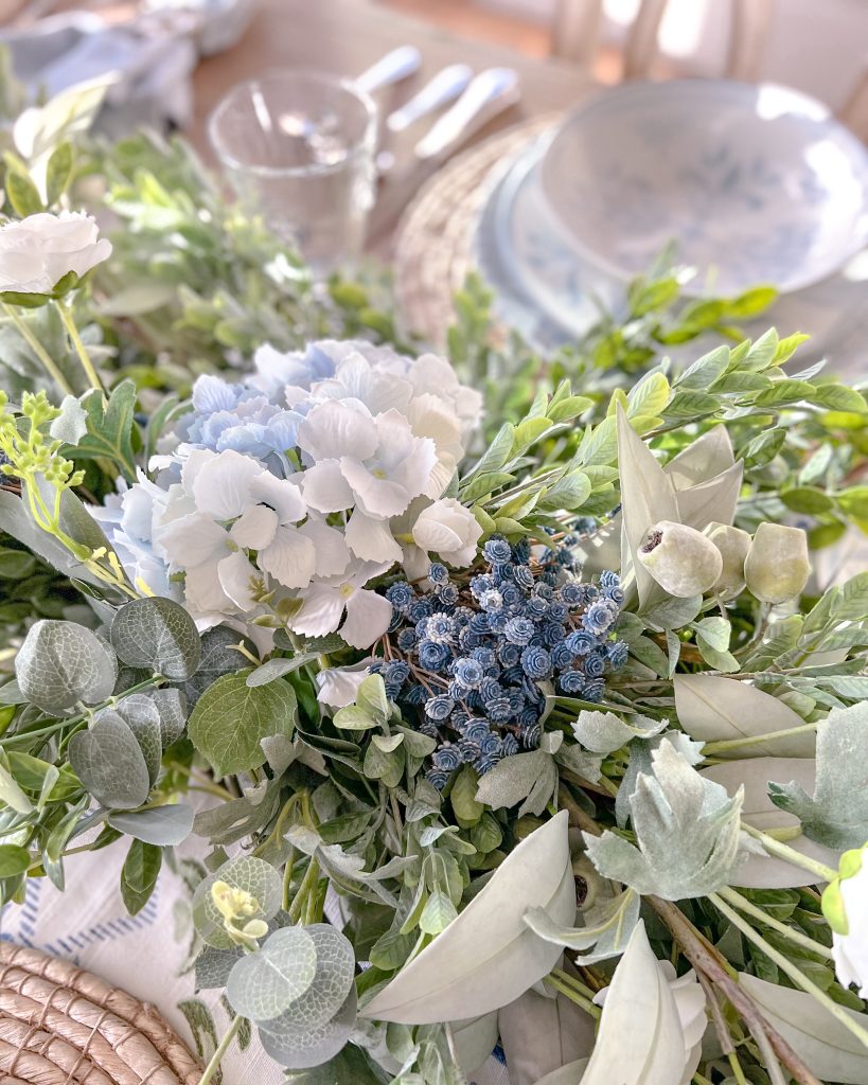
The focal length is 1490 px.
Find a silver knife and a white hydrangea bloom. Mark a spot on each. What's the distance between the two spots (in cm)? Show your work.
Silver knife: at (444, 142), depth ≈ 92.7 cm
White hydrangea bloom: at (303, 490), depth ≈ 47.7 cm
Difference in the image plane ≈ 23.6 cm
Depth difference = 92.7 - 47.7 = 45.0 cm
Straight-line distance = sqrt(difference in the image plane^2 + depth difference^2) = sqrt(23.6^2 + 45.0^2) = 50.8 cm
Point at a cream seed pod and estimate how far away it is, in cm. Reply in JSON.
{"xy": [680, 558], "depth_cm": 45.9}
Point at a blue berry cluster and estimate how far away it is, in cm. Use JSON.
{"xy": [499, 648], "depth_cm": 47.6}
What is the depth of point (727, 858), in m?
0.432
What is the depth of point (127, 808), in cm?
47.6
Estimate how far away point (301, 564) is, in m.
0.477
